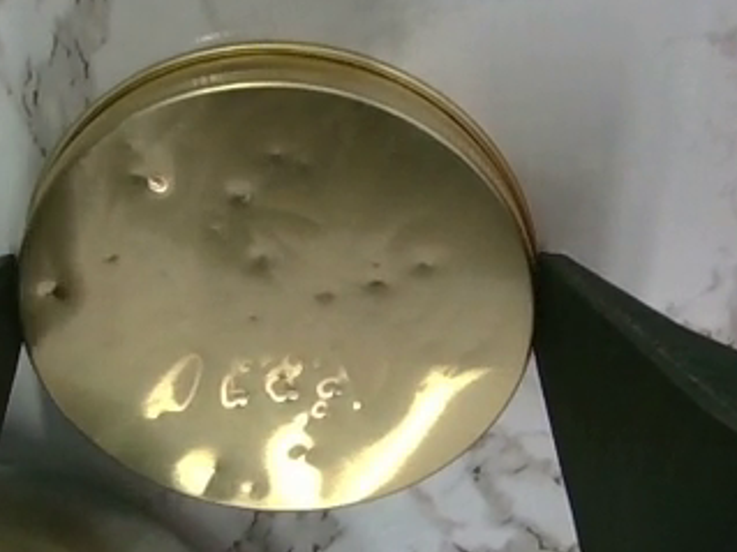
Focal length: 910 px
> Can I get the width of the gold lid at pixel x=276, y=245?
I'd estimate 7.7 cm.
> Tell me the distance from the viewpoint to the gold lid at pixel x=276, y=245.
About 13.5 cm.
